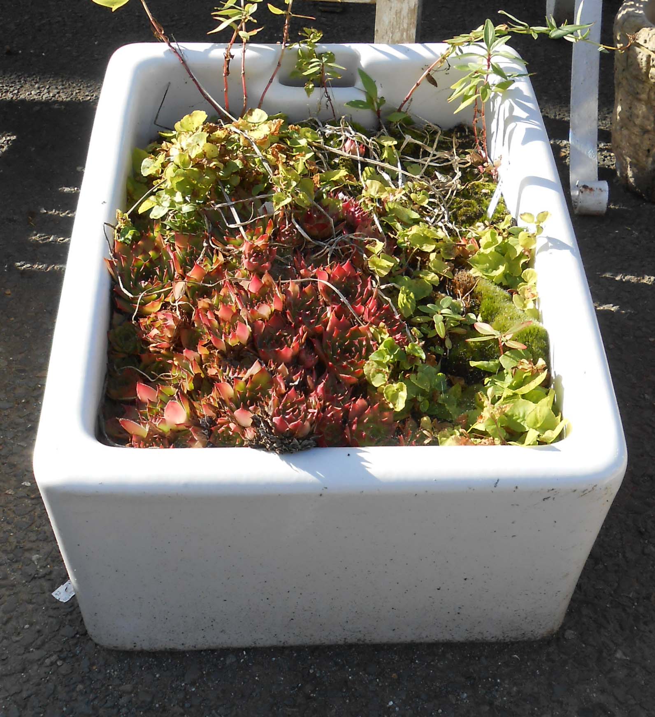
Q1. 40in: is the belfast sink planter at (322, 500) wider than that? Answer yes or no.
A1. no

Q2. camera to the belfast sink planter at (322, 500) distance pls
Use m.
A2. 0.97m

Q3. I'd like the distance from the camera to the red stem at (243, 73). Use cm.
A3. 132cm

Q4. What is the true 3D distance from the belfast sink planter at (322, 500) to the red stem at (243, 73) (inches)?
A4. 22in

